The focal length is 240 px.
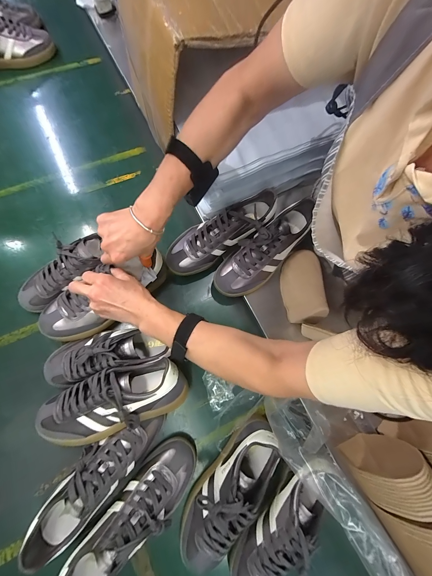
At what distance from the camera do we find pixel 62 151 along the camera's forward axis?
601mm

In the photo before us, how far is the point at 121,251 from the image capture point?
0.361 meters

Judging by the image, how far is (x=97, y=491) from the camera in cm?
36.0

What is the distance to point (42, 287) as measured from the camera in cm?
45.5

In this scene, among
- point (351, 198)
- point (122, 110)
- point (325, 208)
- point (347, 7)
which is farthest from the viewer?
point (122, 110)

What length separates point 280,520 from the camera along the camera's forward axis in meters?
0.384

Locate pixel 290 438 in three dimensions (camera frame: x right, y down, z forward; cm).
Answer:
(11.3, 23.0, 35.9)

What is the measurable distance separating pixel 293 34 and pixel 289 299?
1.250 ft

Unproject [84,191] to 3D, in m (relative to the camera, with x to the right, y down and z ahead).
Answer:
(-0.321, -0.234, 0.573)

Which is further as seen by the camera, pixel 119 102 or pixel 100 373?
pixel 119 102

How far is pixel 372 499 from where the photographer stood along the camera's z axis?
0.355 metres

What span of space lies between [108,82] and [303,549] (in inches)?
43.38

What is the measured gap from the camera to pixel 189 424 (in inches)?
18.31

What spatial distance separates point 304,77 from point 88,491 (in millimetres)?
607

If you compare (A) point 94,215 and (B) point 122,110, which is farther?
(B) point 122,110

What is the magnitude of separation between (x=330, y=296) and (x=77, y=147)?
2.410ft

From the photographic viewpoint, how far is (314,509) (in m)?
0.401

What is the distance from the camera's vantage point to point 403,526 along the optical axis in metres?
0.330

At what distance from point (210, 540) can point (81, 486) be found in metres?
0.222

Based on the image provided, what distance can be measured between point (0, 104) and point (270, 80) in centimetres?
80.5

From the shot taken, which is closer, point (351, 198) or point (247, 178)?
point (351, 198)

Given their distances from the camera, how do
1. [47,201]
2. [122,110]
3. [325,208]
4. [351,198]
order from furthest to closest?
[122,110], [47,201], [325,208], [351,198]

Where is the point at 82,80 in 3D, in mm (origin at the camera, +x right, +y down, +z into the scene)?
(-372, -576, 655)
